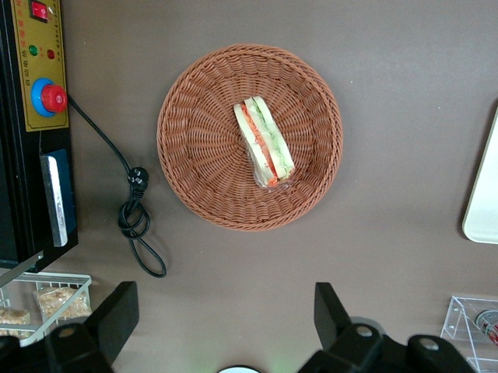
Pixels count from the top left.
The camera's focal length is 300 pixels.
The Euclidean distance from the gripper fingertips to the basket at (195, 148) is 39.1 cm.
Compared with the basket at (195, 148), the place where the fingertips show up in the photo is lower.
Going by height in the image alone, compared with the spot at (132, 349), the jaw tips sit higher.
